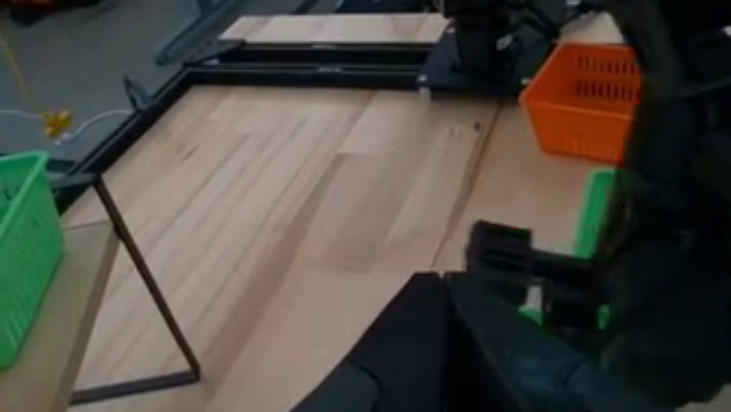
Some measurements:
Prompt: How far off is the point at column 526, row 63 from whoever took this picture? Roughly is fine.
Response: about 71 centimetres

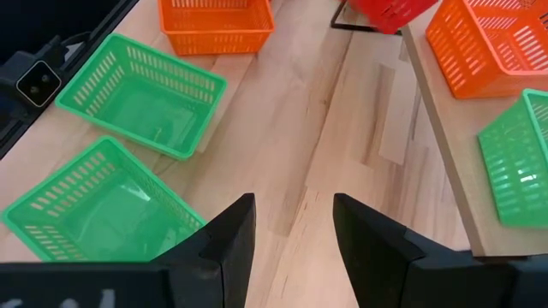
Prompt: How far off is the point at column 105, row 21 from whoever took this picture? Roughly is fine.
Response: about 40 centimetres

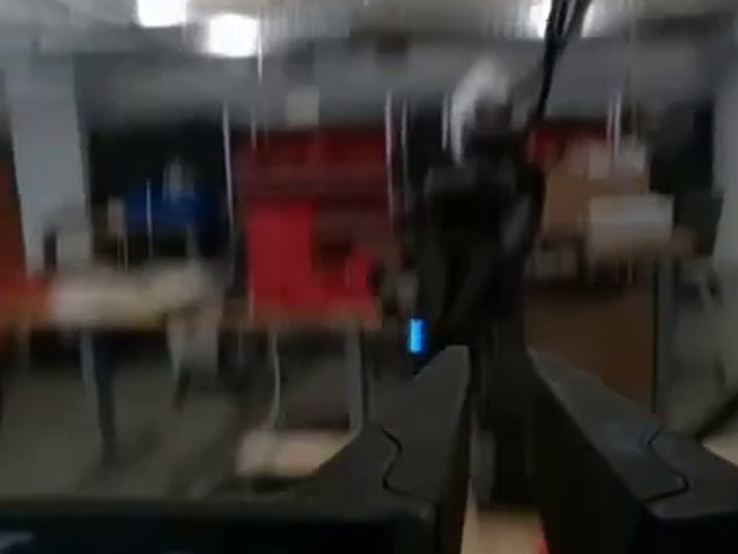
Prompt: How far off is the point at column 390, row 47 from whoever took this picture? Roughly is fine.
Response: about 420 centimetres

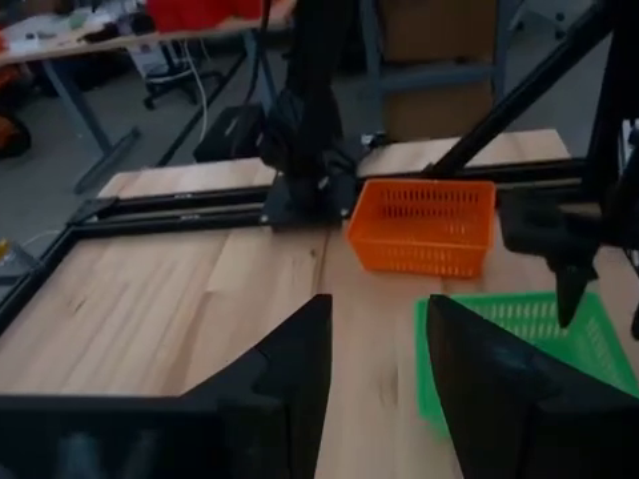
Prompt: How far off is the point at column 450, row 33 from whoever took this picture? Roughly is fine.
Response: about 200 centimetres

